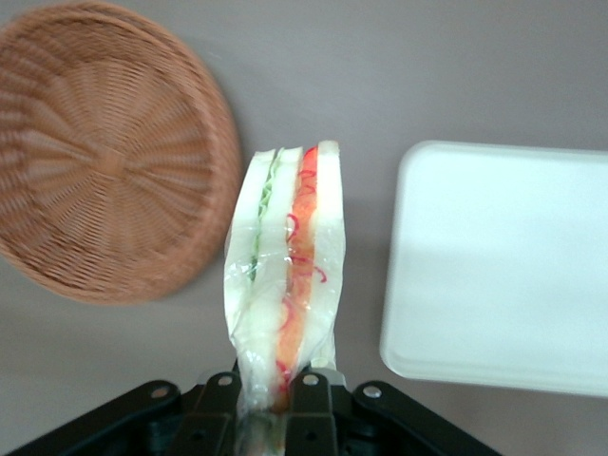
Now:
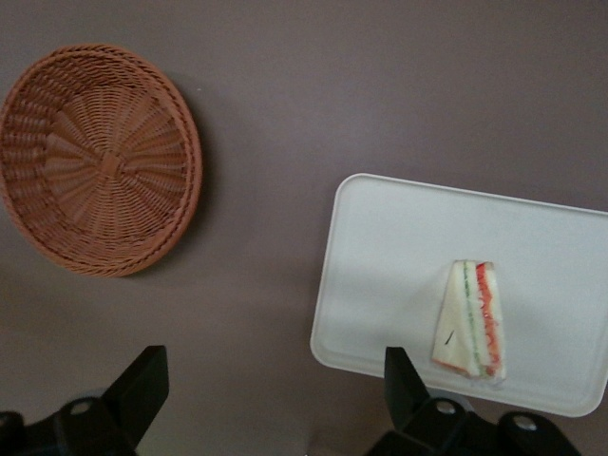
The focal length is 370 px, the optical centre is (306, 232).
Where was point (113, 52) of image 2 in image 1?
[103, 12]
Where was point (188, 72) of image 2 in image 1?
[199, 35]
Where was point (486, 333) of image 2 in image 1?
out of view
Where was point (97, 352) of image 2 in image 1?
[121, 392]
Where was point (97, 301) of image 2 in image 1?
[114, 331]
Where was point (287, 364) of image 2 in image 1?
[354, 378]
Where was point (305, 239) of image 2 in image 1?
[365, 230]
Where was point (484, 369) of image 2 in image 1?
out of view
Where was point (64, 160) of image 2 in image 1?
[51, 162]
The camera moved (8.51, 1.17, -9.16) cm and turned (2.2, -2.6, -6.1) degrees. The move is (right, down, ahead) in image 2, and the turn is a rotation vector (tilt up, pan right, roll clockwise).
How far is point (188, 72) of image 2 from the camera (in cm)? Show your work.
Match in image 1: (199, 35)
Lens distortion: small
Corrected for the turn = (199, 35) rotated by (-2.2, 2.6, 6.1) degrees = (239, 46)
Parallax in x = 239 - 188 = 51 px
Pixels from centre = 239 - 306 = -67 px
Depth = (focal length * move right - pixels from centre * move ahead) / parallax = (370 * 8.51 - (-67) * (-9.16)) / 51 = (3148.7 - 613.72) / 51 = 2534.98 / 51 = 49.7 cm
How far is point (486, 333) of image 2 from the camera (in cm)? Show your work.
Match in image 1: out of view, so can't triangulate
Depth by eye ~ 40.6 cm
